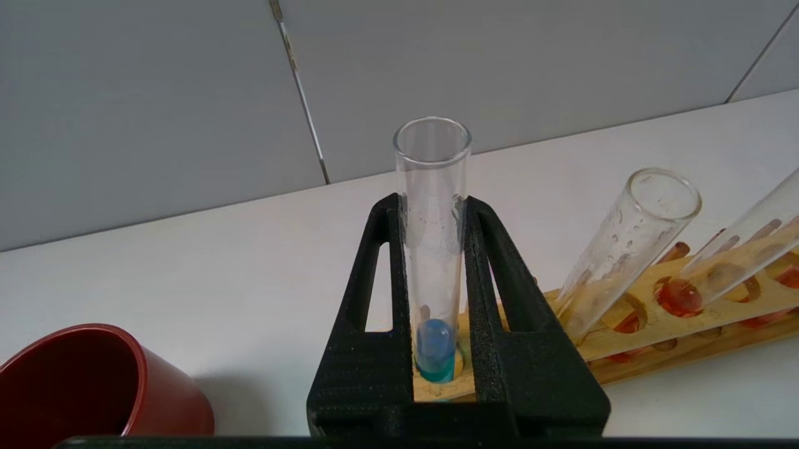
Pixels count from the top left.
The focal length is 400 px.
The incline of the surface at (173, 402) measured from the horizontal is 86 deg.
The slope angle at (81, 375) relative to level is 84 deg.
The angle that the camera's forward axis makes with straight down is 36 deg.
